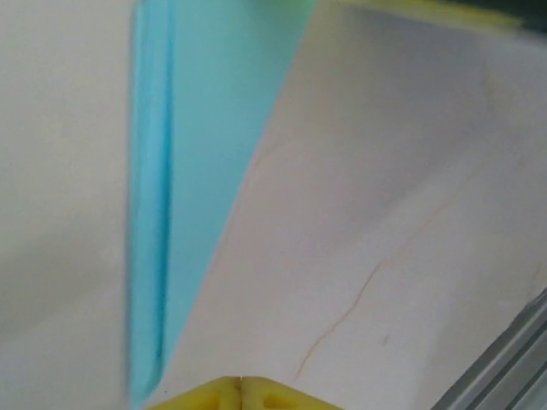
Operator: Distance from camera: which is greater, pixel (312, 95) or pixel (461, 32)?
Robot: pixel (461, 32)
Operator: Estimate depth: pixel (467, 138). I need it in mm. No need to be exact. Just the number.
Robot: 190
Operator: how far away is pixel (24, 352) from the camera in this shot
I need it in mm. No need to be exact. Just the number.
Robot: 106
